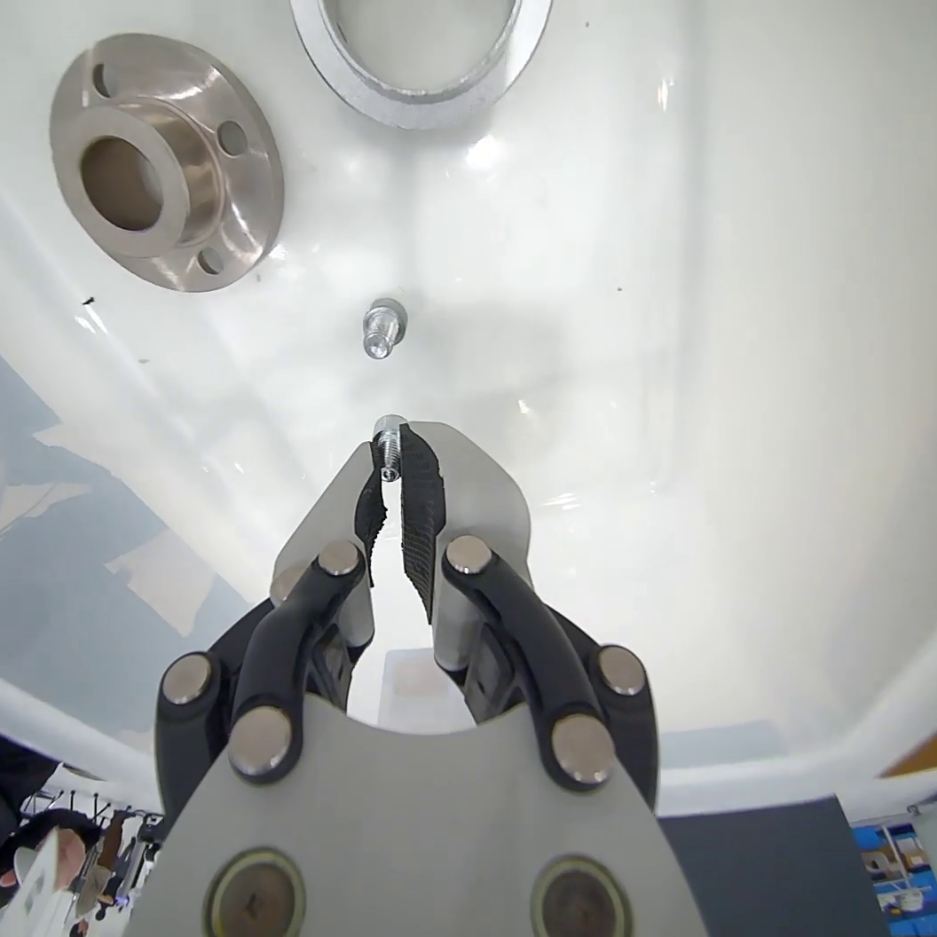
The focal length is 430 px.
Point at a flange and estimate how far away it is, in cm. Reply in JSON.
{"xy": [166, 157], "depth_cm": 8.2}
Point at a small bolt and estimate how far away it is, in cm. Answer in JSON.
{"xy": [382, 326], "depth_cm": 12.2}
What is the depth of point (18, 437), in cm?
16.9
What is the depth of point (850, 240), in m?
0.104
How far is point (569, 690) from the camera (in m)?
0.063
